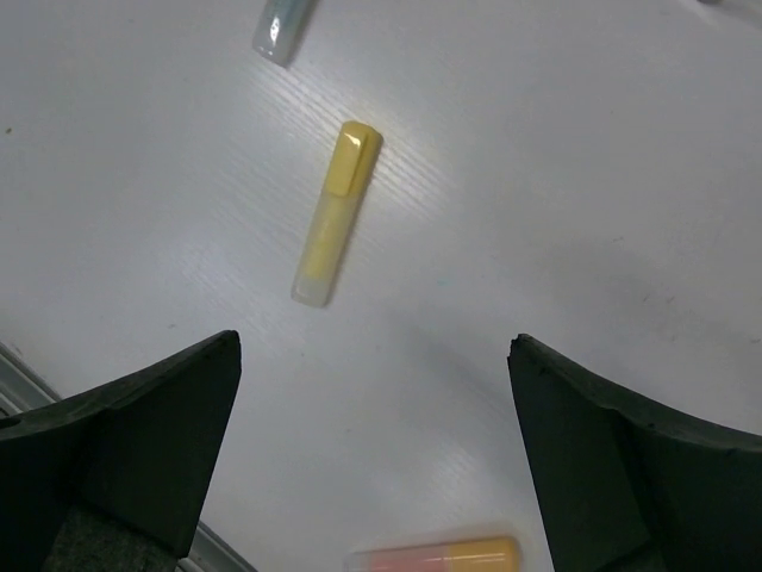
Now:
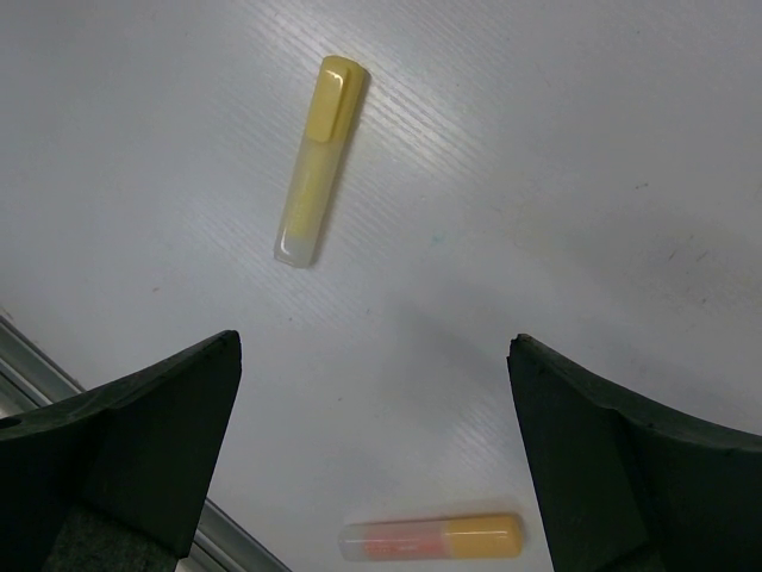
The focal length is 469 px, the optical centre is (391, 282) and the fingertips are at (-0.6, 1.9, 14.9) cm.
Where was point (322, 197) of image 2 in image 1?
[338, 244]
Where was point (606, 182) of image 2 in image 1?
[587, 236]
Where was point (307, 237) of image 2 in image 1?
[323, 279]
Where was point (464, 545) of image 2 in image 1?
[465, 567]
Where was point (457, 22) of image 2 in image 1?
[461, 97]
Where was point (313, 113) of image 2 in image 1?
[333, 170]
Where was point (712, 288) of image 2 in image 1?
[680, 327]
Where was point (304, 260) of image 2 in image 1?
[318, 300]
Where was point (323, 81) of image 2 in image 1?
[343, 143]
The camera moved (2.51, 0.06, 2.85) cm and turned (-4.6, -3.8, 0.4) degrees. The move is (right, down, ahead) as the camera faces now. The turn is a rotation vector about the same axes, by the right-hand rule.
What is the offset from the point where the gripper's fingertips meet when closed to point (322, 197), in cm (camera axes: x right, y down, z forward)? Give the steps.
Same point in image 1: (338, 244)
Lens distortion: small
Corrected for the turn = (338, 244) rotated by (4.6, 3.8, -0.4) degrees = (369, 206)
Parallax in x = 369 − 322 = 47 px
Pixels from centre = 369 − 391 = -22 px
Depth = (focal length × move right − pixels from centre × move ahead) ÷ parallax = (469 × 2.51 − (-22) × 2.85) ÷ 47 = (1177.19 − (-62.7)) ÷ 47 = 1239.89 ÷ 47 = 26.4 cm
Right of the camera = (x − centre x) × depth ÷ focal length = (322 − 391) × 26.4 ÷ 469 = -3.9 cm
Down from the camera = (y − centre y) × depth ÷ focal length = (197 − 282) × 26.4 ÷ 469 = -4.8 cm
Offset = (right, down, depth) − fingertips = (-3.9, -4.8, 26.4) − (-0.6, 1.9, 14.9) = (-3.3, -6.7, 11.5) cm
Between the fingers? no
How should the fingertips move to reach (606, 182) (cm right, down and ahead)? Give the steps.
Same point in image 1: (587, 236)
Lens distortion: small
Corrected for the turn = (587, 236) rotated by (4.6, 3.8, -0.4) degrees = (627, 194)
Parallax in x = 627 − 606 = 21 px
Pixels from centre = 627 − 391 = 236 px
Depth = (focal length × move right − pixels from centre × move ahead) ÷ parallax = (469 × 2.51 − 236 × 2.85) ÷ 21 = (1177.19 − 672.6) ÷ 21 = 504.59 ÷ 21 = 24.0 cm
Right of the camera ≈ 11.2 cm
Down from the camera ≈ -5.2 cm
Offset = (right, down, depth) − fingertips = (11.2, -5.2, 24.0) − (-0.6, 1.9, 14.9) = (11.8, -7.1, 9.1) cm
Between the fingers? no
